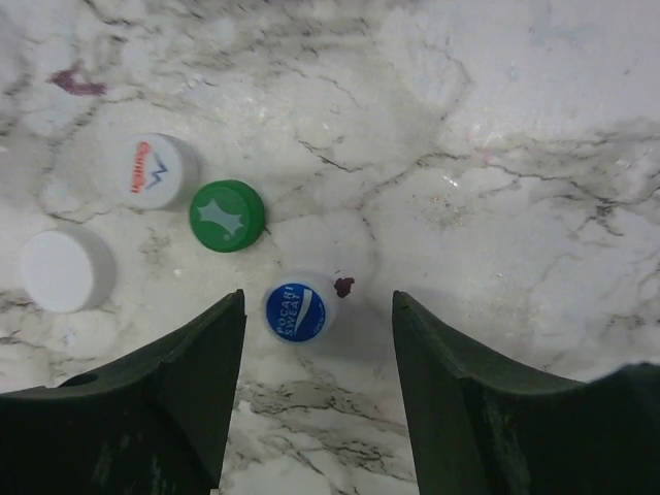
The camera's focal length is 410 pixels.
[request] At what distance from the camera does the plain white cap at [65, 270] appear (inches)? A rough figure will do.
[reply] 7 in
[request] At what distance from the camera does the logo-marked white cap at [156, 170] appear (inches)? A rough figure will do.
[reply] 6 in
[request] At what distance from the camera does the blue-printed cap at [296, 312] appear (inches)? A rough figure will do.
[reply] 6 in
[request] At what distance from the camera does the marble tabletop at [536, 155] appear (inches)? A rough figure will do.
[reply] 6 in
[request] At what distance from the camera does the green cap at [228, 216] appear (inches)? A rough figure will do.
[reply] 6 in
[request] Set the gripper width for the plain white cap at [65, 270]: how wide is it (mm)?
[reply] 43 mm
